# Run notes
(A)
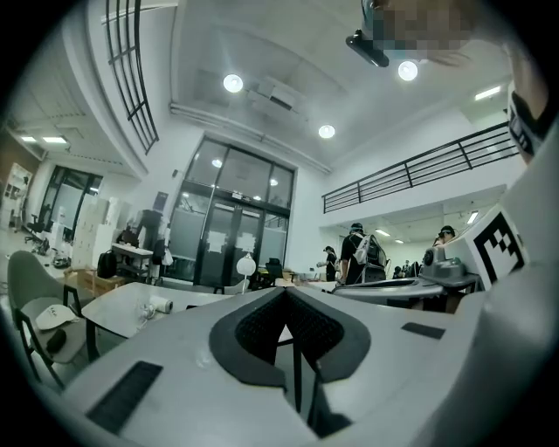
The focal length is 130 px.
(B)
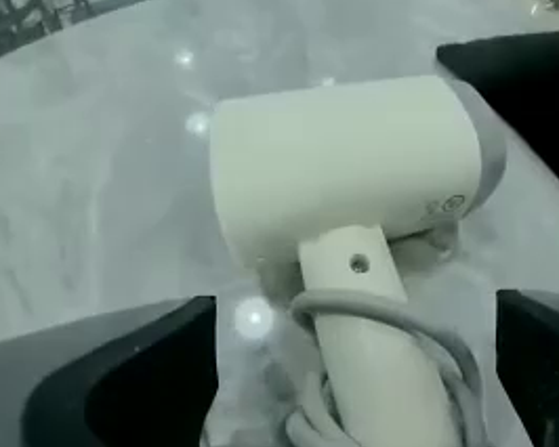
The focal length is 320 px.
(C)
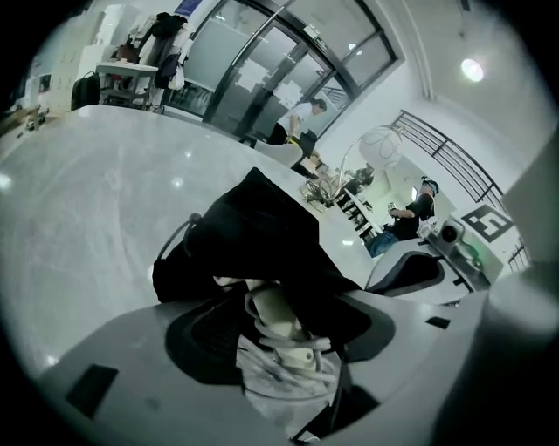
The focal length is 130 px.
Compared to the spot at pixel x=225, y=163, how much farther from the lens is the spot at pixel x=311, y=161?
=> 2.3 m.
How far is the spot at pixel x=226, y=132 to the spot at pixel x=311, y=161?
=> 1.9 m.
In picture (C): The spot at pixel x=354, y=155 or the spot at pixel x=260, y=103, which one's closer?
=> The spot at pixel x=260, y=103.
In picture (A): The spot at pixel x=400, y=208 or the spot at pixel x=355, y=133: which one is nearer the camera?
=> The spot at pixel x=400, y=208.
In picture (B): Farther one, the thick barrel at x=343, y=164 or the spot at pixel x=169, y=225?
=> The spot at pixel x=169, y=225.
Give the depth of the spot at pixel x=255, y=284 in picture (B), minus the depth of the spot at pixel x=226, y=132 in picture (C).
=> -2.2 m.
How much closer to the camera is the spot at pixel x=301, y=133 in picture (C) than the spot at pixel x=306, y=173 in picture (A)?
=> 2.7 m.
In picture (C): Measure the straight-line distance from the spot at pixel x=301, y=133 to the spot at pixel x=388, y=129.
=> 2.4 m.
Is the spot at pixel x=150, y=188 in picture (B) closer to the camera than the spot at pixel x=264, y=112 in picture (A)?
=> Yes.
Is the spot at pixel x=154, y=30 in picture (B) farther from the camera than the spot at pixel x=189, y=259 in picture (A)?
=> No.
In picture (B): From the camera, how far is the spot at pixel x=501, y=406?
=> 0.1 m.
